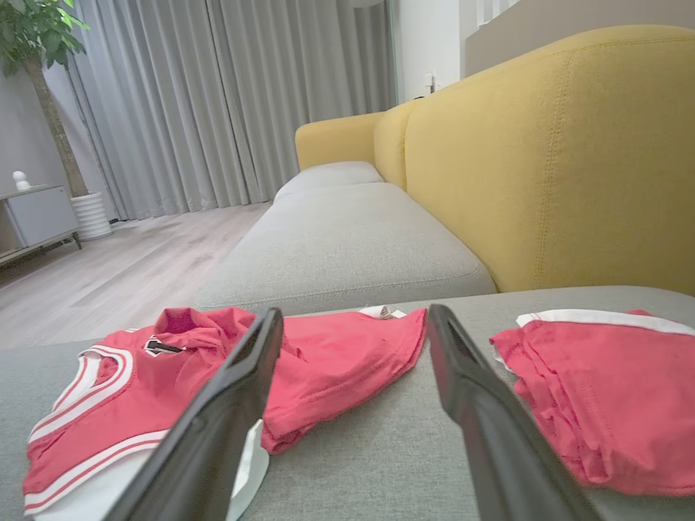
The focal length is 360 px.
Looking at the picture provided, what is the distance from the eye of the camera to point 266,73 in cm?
342.4

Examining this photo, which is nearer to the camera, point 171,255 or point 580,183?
point 580,183

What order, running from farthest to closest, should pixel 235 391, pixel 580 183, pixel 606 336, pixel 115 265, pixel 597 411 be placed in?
pixel 115 265
pixel 580 183
pixel 606 336
pixel 597 411
pixel 235 391

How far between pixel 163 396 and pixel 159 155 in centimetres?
391.0

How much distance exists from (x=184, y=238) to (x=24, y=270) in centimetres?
105.4

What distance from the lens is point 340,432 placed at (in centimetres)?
24.0

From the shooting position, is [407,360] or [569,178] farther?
[569,178]

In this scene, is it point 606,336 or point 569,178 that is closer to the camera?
point 606,336

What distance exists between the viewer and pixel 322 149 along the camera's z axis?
9.594 ft

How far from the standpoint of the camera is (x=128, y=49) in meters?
3.314

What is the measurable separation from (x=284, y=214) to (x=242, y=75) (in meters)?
2.896

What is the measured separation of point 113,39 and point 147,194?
1.371 m

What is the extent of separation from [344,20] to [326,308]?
349.6cm

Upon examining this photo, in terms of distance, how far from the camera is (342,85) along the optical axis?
348.1cm

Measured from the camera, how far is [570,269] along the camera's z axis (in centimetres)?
54.4

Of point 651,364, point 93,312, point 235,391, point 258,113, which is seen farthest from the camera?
point 258,113

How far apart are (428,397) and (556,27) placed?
110.2cm

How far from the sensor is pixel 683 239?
1.716ft

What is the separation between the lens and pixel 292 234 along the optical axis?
2.780 feet

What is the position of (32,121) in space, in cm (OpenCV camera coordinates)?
(-248.5, -109.5, 283.7)

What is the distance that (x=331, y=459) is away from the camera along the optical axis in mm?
222

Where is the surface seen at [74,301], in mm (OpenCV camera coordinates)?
(-1312, 196, 1696)

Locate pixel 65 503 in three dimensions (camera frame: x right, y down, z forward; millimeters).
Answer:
(-182, 156, 212)
